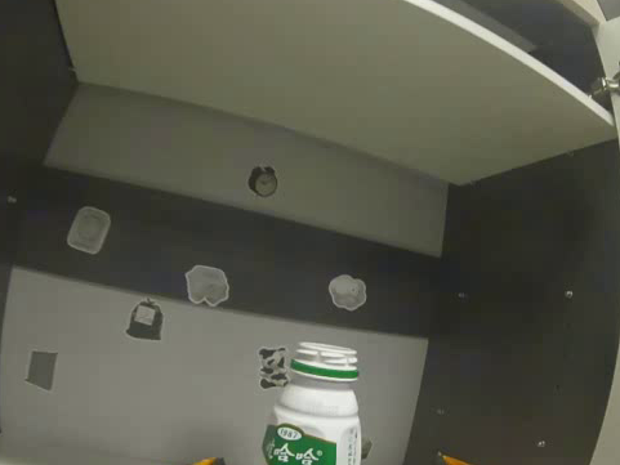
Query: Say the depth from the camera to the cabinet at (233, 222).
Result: 0.426 m
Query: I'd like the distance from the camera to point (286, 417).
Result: 0.191 m
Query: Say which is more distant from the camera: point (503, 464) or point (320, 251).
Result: Point (320, 251)
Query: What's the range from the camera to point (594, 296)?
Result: 0.286 m
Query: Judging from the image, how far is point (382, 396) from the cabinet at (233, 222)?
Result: 0.294 m
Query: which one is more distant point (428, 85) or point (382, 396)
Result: Point (382, 396)
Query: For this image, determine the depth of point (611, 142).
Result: 0.306 m
